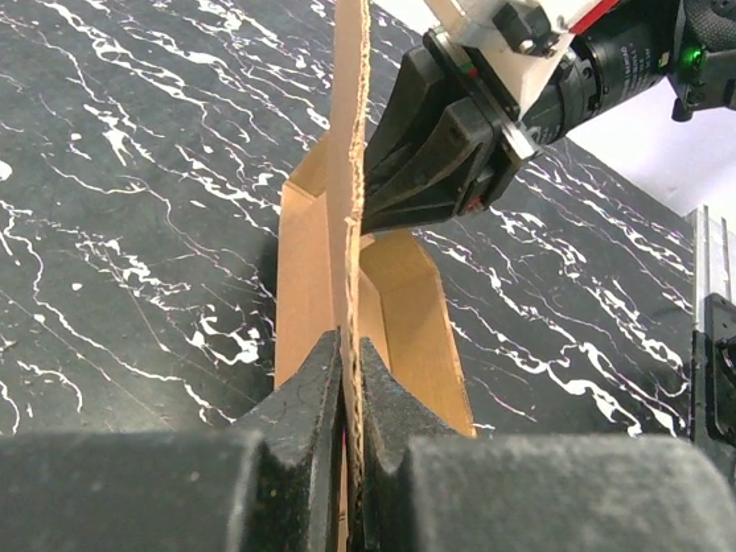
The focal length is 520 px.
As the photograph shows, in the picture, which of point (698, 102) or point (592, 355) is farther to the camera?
point (592, 355)

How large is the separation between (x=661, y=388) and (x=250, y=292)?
0.35 meters

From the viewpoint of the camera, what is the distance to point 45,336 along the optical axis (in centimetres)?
26.4

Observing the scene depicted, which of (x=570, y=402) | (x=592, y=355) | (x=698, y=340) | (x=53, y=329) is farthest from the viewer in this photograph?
(x=698, y=340)

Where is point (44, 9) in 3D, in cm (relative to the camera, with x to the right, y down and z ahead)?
(-26.6, -21.9, 41.6)

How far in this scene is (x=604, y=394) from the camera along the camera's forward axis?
0.41 meters

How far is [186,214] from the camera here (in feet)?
1.15

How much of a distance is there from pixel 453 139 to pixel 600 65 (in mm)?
92

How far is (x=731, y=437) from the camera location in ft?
1.43

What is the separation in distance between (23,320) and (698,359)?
21.57 inches

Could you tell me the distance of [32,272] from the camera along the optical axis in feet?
0.92

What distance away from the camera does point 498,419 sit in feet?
1.16

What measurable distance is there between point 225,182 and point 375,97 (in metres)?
0.23

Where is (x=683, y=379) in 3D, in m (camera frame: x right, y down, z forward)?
(0.282, 0.093, 0.464)

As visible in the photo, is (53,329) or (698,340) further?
(698,340)

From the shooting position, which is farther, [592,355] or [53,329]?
[592,355]

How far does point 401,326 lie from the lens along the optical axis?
1.119ft

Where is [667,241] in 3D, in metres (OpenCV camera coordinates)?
(0.352, -0.041, 0.613)

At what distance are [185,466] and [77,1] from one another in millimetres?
534

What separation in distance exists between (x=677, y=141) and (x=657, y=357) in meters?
0.35

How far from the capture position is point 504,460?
0.107 feet

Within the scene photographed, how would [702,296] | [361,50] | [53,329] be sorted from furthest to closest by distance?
[702,296]
[53,329]
[361,50]

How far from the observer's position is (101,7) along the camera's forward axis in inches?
17.60
